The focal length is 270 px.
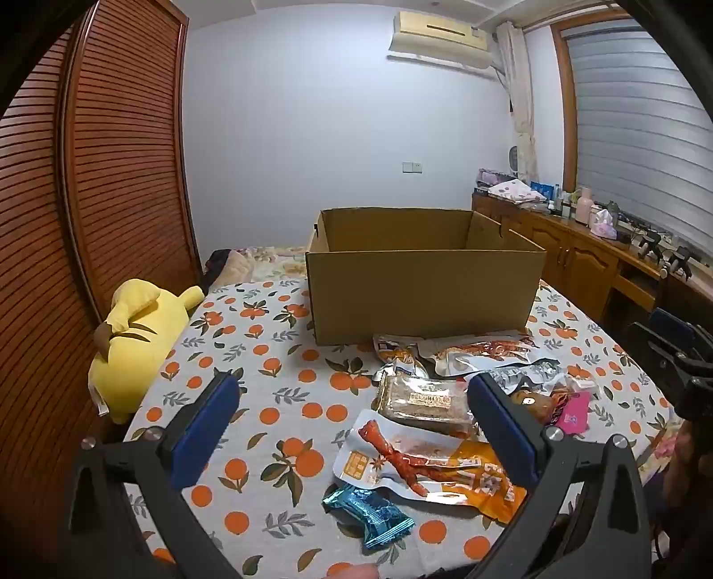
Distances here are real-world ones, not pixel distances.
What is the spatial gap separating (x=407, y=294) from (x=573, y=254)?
58.02 inches

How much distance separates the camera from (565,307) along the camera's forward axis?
394 millimetres

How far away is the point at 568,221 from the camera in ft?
4.446

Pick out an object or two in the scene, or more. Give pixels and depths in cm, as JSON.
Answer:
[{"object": "teal candy wrapper", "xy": [369, 516], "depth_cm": 13.7}, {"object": "chicken-foot packet", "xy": [401, 458], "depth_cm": 18.3}, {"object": "orange-print bedspread", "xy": [268, 338], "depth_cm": 35.1}, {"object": "cardboard box", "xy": [424, 294], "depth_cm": 30.9}]

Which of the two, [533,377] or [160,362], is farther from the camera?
[160,362]

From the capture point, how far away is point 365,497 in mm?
158

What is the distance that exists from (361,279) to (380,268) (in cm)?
2.3

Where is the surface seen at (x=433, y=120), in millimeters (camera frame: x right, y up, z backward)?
(651, 1456, -1869)

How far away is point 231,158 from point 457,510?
2334mm

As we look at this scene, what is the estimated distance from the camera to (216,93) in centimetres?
151.6

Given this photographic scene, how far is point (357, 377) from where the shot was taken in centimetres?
29.1

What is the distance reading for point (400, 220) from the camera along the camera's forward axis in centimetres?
50.0

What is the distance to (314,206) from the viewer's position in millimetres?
2122

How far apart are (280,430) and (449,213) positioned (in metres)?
0.468

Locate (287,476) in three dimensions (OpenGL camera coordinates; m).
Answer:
(-0.055, -0.147, -0.184)

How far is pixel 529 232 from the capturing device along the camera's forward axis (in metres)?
1.545

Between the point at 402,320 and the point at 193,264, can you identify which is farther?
the point at 193,264
